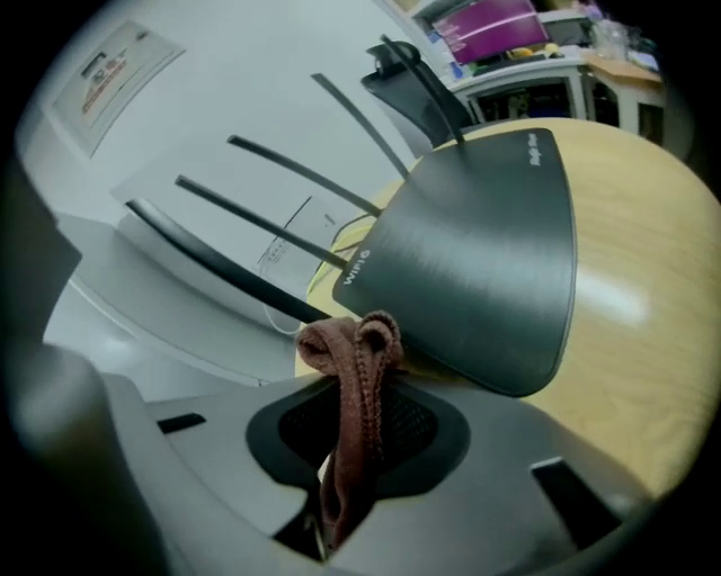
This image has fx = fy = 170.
How distant is the dark router near 473,259 from the brown cloth near 352,348 (centimetres)? No need to be exact. -> 9
How far does the camera sit from the brown cloth near 352,348 (centimetres)? No need to be exact. -> 9
camera to the dark router near 473,259 longer than camera to point 361,302? Return a boolean. -> false
Who's farther from the camera here, point 371,308 or point 295,163? -> point 295,163
